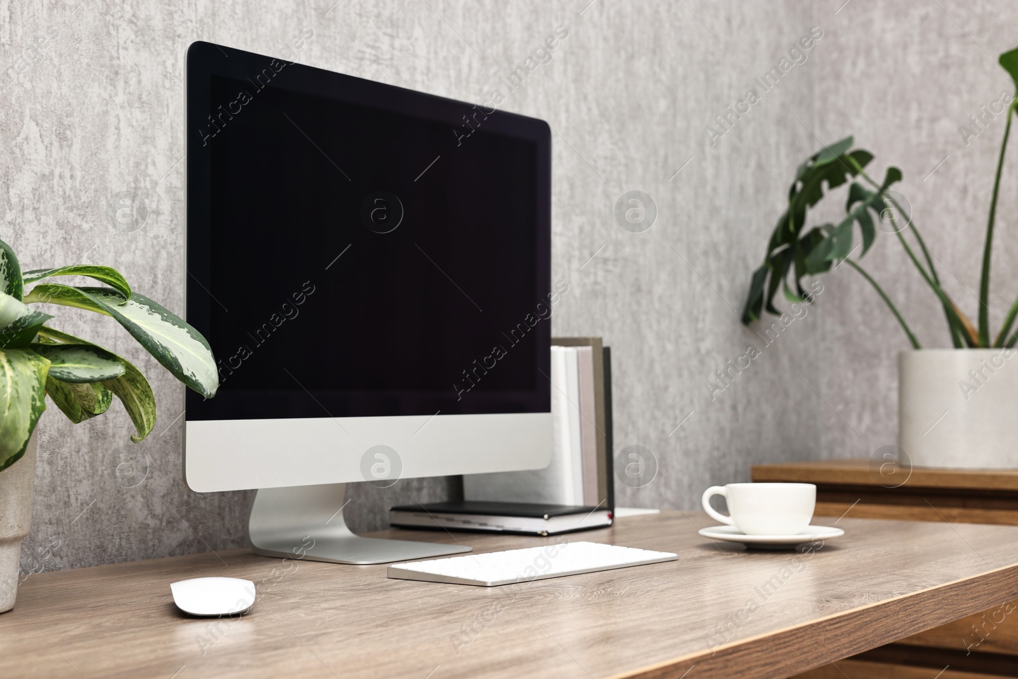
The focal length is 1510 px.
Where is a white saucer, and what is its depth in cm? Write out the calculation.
Location: (772, 539)
Opposite edges: (700, 534), (843, 534)
Size in pixels = 843 − 700 = 143 px
Physical size ≈ 14.9 cm
Depth = focal length × physical size ÷ size in pixels = 1510 × 14.9 ÷ 143 = 157.3 cm
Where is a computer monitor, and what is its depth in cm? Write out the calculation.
Location: (359, 290)
Opposite edges: (339, 74), (384, 559)
Size in pixels = √((384 − 339)² + (559 − 74)²) = 487 px
Physical size ≈ 49.0 cm
Depth = focal length × physical size ÷ size in pixels = 1510 × 49.0 ÷ 487 = 151.9 cm
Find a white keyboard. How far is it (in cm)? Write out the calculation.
Location: (527, 563)
Opposite edges: (388, 573), (677, 555)
Size in pixels = √((677 − 388)² + (573 − 555)²) = 290 px
Physical size ≈ 27.4 cm
Depth = focal length × physical size ÷ size in pixels = 1510 × 27.4 ÷ 290 = 142.7 cm
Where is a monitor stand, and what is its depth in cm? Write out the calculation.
Location: (325, 529)
Opposite edges: (252, 512), (467, 551)
Size in pixels = √((467 − 252)² + (551 − 512)²) = 219 px
Physical size ≈ 22.5 cm
Depth = focal length × physical size ÷ size in pixels = 1510 × 22.5 ÷ 219 = 155.1 cm
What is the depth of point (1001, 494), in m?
2.192
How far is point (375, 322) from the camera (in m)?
1.533
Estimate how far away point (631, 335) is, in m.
2.260
